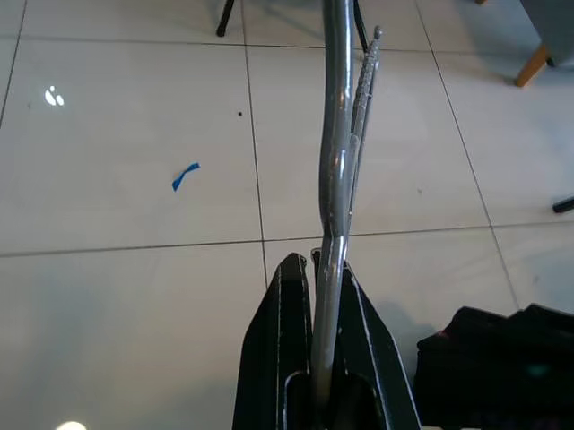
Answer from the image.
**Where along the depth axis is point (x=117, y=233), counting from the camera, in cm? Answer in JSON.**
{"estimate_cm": 84.0}

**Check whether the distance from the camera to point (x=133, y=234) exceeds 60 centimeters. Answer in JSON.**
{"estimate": true}

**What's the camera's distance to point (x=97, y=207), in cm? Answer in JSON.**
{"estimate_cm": 85.8}

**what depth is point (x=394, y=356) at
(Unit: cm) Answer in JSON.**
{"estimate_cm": 7.0}

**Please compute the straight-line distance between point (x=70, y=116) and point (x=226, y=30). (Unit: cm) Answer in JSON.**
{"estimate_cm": 52.8}

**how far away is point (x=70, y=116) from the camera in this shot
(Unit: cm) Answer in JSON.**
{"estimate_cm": 94.9}

